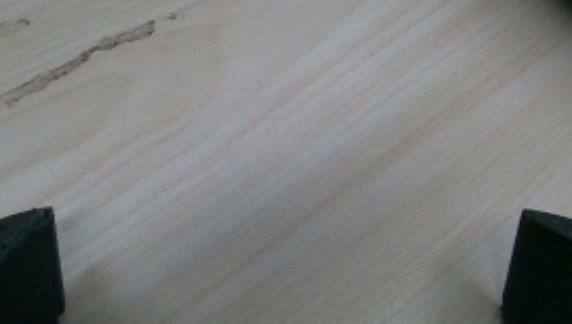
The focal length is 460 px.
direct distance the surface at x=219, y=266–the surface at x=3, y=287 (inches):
2.0
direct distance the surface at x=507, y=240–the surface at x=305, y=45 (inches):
3.0
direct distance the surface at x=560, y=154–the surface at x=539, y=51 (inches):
1.4
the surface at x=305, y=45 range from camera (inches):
5.5
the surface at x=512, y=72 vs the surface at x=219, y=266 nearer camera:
surface at x=219, y=266
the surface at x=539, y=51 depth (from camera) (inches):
5.9
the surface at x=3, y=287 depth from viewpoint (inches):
2.5
